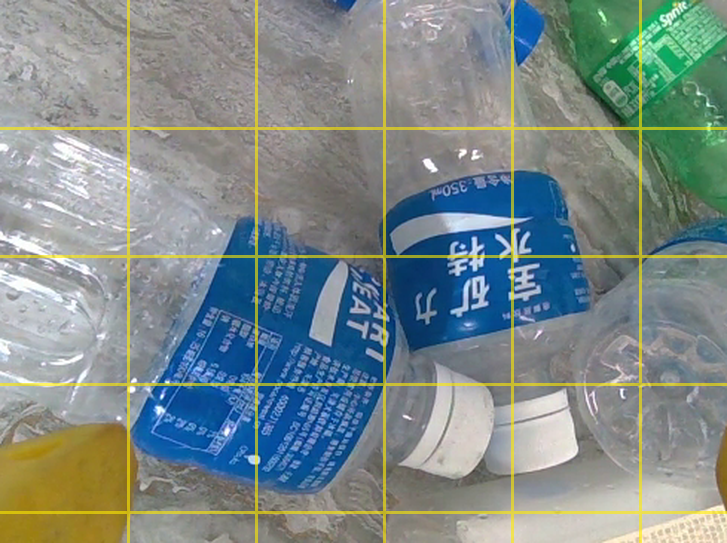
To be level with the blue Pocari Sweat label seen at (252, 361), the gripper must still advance 35 mm.
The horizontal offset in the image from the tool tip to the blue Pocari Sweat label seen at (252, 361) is 38 mm to the left.
